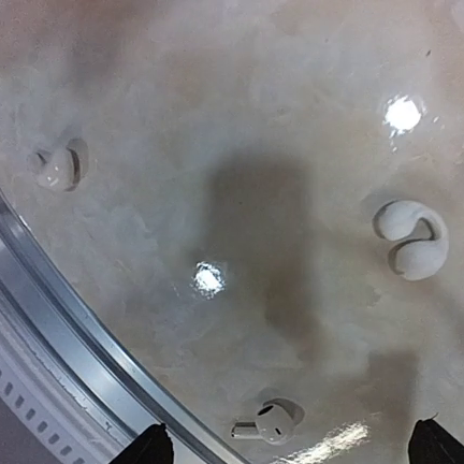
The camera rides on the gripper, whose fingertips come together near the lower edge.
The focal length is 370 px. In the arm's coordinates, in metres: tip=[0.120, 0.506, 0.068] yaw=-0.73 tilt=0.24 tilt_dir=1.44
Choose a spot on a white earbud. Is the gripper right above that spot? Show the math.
White earbud: at (416, 260)
Where the gripper would land: (308, 354)
Error right in the picture ≈ 0.038 m
Error up in the picture ≈ 0.043 m
Picture right, in the arm's axes = (cos(yaw), sin(yaw)) = (cos(-0.73), sin(-0.73)) = (0.745, -0.667)
Picture up, in the arm's axes = (-sin(yaw), cos(yaw)) = (0.667, 0.745)
Move = error right × picture right + error up × picture up = 0.038 × (0.745, -0.667) + 0.043 × (0.667, 0.745) = (0.057, 0.007) m
Goal = tip + move = (0.120, 0.506) + (0.057, 0.007) = (0.177, 0.513) m
Distance to move = √(0.057² + 0.007²) = 0.057 m
Lined up (within 0.02 m)? 0.057 ≥ 0.02, so no
